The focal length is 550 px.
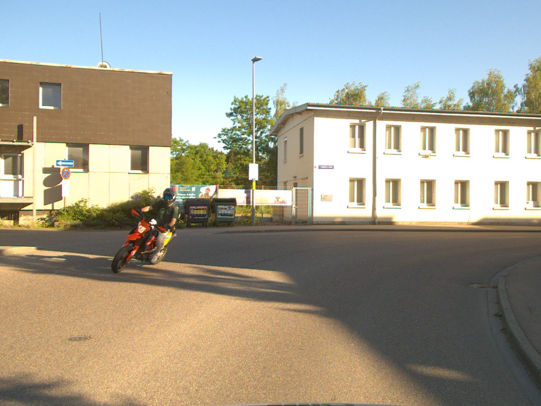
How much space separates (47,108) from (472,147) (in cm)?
2400

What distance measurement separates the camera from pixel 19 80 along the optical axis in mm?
26578

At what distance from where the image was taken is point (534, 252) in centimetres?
1862

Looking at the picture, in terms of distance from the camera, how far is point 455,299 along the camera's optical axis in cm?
923

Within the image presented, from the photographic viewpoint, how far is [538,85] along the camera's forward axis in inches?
2727

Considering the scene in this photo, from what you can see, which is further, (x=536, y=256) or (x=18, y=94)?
(x=18, y=94)

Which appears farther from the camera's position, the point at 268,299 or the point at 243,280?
the point at 243,280

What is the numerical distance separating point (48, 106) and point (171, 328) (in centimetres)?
2863

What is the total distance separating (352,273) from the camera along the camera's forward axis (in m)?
11.9

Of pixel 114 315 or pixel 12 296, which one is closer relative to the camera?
pixel 114 315

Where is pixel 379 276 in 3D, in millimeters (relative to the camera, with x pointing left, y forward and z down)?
(-2351, 11677, 1496)

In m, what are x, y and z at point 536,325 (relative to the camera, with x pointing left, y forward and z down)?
(-3.35, 6.82, 1.47)

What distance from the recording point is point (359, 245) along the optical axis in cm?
1911

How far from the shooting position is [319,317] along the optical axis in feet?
24.4

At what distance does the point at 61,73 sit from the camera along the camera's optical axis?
2710 centimetres

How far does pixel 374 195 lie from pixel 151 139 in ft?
42.6

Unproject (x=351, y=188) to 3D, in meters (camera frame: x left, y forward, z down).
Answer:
(-4.75, 32.06, -0.82)

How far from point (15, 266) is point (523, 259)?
1365 centimetres

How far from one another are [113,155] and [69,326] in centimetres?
2242

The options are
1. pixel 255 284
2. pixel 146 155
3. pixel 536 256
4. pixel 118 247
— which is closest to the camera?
pixel 255 284

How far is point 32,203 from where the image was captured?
26.8 metres

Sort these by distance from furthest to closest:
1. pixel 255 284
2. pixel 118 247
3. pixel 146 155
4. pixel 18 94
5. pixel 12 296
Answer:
pixel 146 155
pixel 18 94
pixel 118 247
pixel 255 284
pixel 12 296

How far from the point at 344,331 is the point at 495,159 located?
97.2ft
